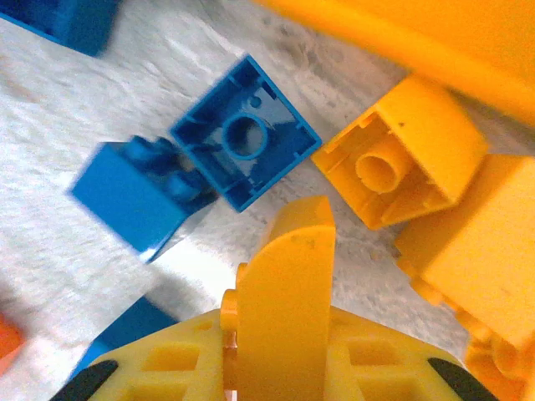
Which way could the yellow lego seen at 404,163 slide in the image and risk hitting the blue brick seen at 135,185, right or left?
left
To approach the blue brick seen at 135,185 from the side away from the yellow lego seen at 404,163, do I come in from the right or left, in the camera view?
left
